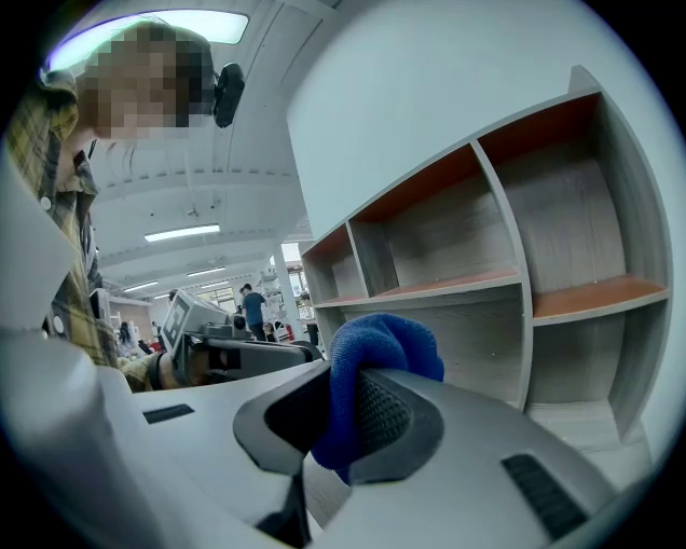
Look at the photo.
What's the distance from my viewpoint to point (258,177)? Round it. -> Roughly 195 centimeters.
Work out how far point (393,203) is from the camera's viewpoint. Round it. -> Roughly 36 centimeters.
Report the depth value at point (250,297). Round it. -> Roughly 344 centimeters.
